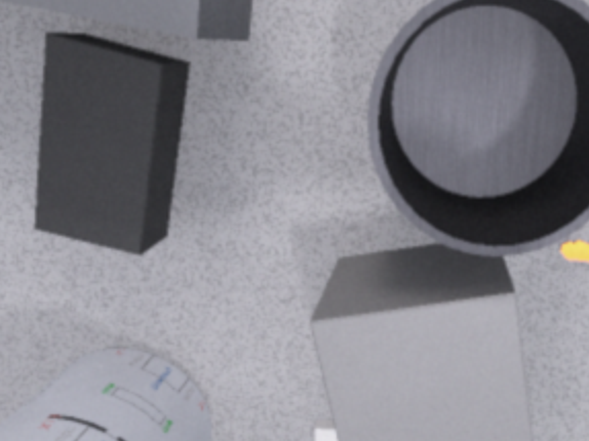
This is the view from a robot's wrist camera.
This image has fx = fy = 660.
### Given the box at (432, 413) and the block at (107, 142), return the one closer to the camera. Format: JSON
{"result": "box"}

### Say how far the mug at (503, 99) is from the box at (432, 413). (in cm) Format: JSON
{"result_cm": 12.3}

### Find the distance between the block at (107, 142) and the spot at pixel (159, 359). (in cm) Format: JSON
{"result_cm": 10.0}

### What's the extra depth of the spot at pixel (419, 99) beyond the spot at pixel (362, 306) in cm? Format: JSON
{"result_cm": 3.9}

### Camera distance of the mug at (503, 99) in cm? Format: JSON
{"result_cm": 25.1}

